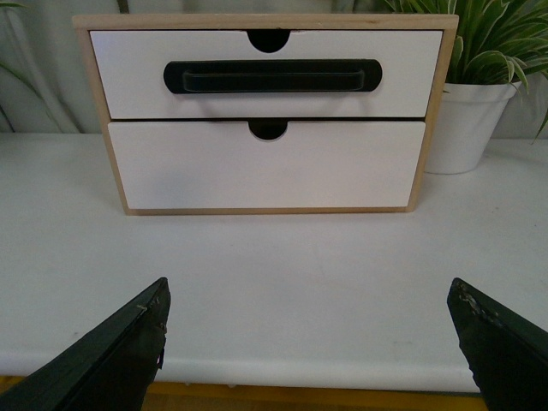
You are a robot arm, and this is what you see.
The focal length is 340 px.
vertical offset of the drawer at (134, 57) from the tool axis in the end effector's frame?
up 3.5 cm
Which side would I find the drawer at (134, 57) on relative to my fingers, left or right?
left
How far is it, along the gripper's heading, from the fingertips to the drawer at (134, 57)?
about 26.0 cm
